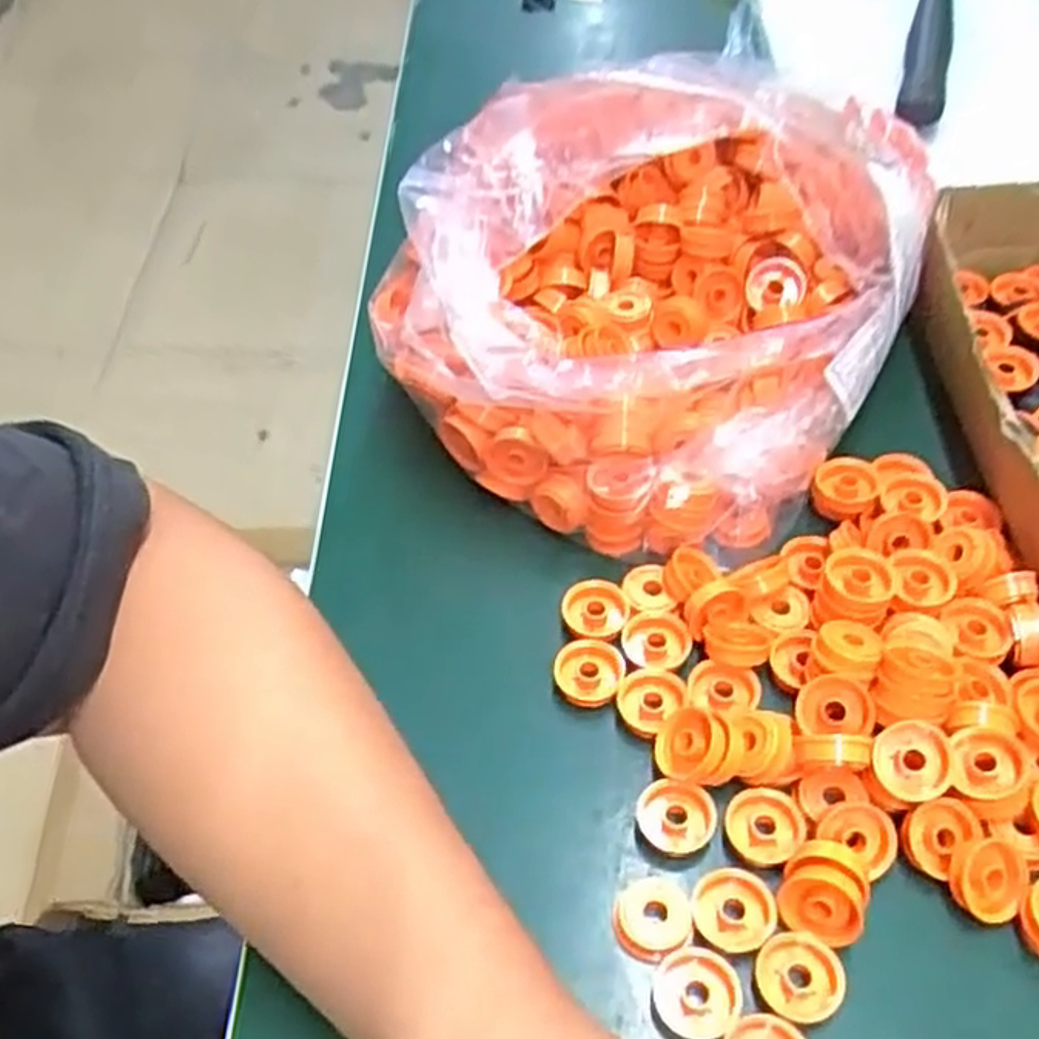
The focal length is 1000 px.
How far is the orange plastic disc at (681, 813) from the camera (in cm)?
33.9
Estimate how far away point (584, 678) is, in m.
0.37
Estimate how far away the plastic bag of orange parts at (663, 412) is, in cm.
44.9
